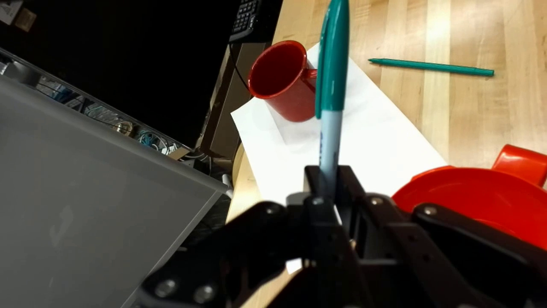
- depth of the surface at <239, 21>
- ~1.145 meters
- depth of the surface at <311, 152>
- ~0.429 meters
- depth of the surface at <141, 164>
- ~1.244 meters
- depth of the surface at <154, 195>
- ~1.359 meters
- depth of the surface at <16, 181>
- ~1.012 meters
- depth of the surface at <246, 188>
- ~0.472 meters
